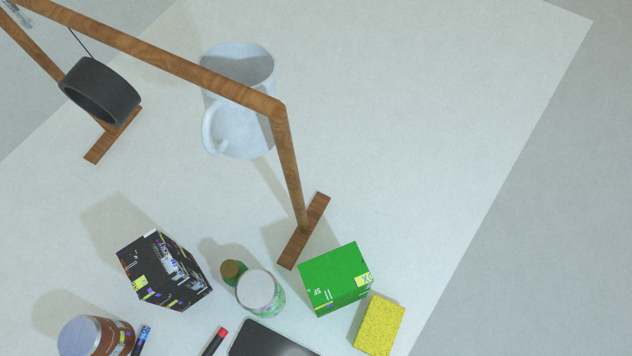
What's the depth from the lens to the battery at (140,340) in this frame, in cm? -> The camera is 69.2 cm from the battery at (140,340).
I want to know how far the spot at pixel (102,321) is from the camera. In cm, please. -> The camera is 62.1 cm from the spot at pixel (102,321).
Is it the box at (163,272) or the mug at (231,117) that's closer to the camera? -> The mug is closest.
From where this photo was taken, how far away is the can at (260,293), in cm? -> 61.0 cm or so.
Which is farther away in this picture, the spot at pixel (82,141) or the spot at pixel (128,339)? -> Farther: the spot at pixel (82,141)
